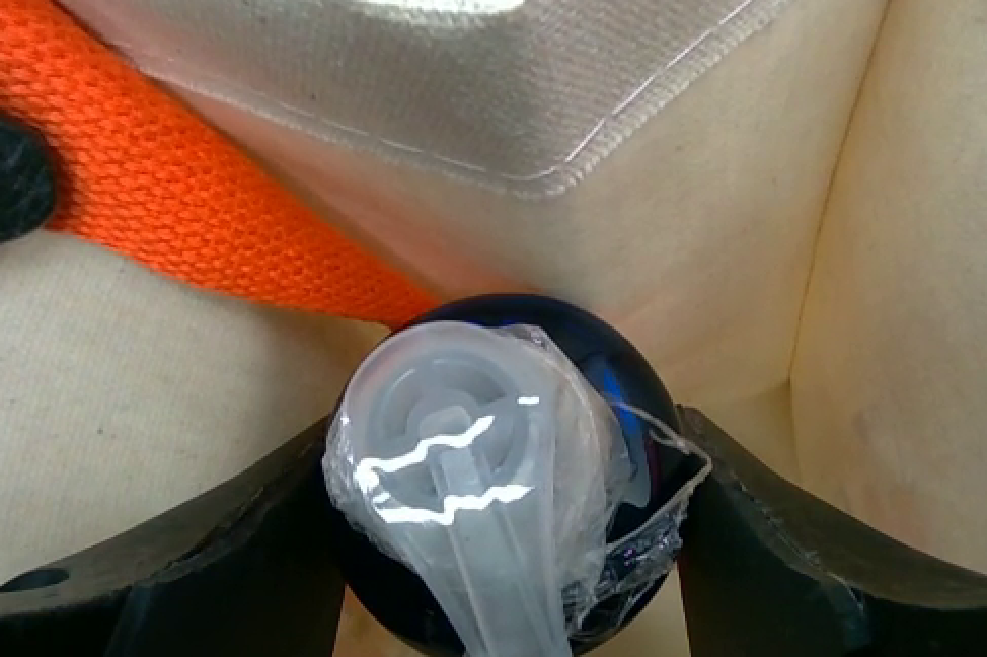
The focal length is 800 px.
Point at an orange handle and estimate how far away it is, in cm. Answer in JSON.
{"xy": [157, 199], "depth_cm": 11.1}
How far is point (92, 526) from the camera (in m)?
0.11
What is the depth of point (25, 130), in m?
0.10
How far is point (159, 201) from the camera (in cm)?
11.1
